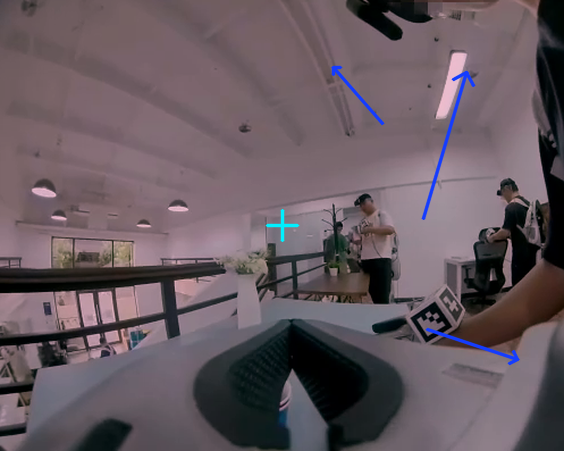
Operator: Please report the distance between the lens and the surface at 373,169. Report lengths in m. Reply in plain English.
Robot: About 3.25 m.
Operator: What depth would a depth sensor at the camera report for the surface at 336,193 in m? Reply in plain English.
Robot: Estimated at 3.60 m.
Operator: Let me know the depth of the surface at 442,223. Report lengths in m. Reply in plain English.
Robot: I'd estimate 2.59 m.
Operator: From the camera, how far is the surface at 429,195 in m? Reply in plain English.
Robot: Depth: 2.74 m.
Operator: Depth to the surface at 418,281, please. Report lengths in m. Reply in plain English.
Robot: Its depth is about 2.73 m.
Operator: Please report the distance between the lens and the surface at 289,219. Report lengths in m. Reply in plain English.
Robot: The depth is 5.65 m.
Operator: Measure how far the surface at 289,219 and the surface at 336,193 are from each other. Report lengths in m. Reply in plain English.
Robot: It comes to 2.30 m.
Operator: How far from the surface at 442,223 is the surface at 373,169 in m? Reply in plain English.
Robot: Roughly 1.76 m.
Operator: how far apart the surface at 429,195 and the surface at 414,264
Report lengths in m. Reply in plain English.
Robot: 1.40 m or so.
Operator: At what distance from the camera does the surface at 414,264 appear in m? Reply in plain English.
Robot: Close to 2.80 m.
